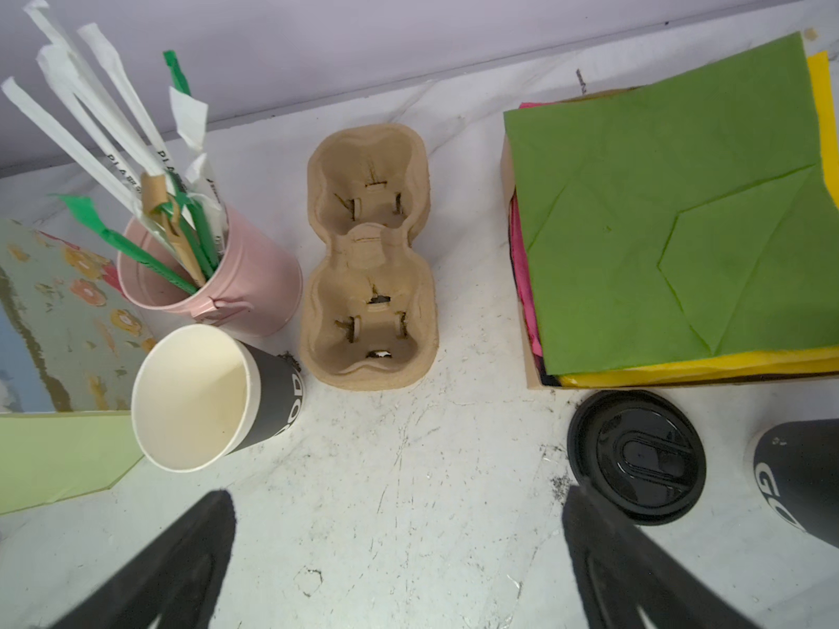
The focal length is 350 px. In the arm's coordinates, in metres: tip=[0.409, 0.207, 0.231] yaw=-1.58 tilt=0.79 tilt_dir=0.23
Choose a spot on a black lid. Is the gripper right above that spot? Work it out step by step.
Black lid: at (636, 451)
Where the gripper would land: (451, 446)
Error right in the picture: about 0.132 m
Error up in the picture: about -0.002 m
Picture right, in the arm's axes = (cos(yaw), sin(yaw)) = (cos(-1.58), sin(-1.58)) = (-0.009, -1.000)
Picture up, in the arm's axes = (-sin(yaw), cos(yaw)) = (1.000, -0.009)
Move = error right * picture right + error up * picture up = 0.132 * (-0.009, -1.000) + (-0.002) * (1.000, -0.009) = (-0.003, -0.132) m
Target = tip + move = (0.409, 0.207) + (-0.003, -0.132) = (0.406, 0.075) m
Distance to move = sqrt((-0.003)^2 + (-0.132)^2) = 0.132 m
Lined up (within 0.02 m)? 0.132 >= 0.02, so no
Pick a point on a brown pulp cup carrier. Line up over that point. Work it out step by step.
Brown pulp cup carrier: at (370, 328)
Where the gripper would land: (451, 446)
Error right in the picture: about -0.062 m
Error up in the picture: about 0.090 m
Picture right, in the arm's axes = (cos(yaw), sin(yaw)) = (cos(-1.58), sin(-1.58)) = (-0.009, -1.000)
Picture up, in the arm's axes = (-sin(yaw), cos(yaw)) = (1.000, -0.009)
Move = error right * picture right + error up * picture up = -0.062 * (-0.009, -1.000) + 0.090 * (1.000, -0.009) = (0.091, 0.061) m
Target = tip + move = (0.409, 0.207) + (0.091, 0.061) = (0.500, 0.268) m
Distance to move = sqrt(0.091^2 + 0.061^2) = 0.110 m
Lined up before the move (within 0.02 m)? 0.110 >= 0.02, so no
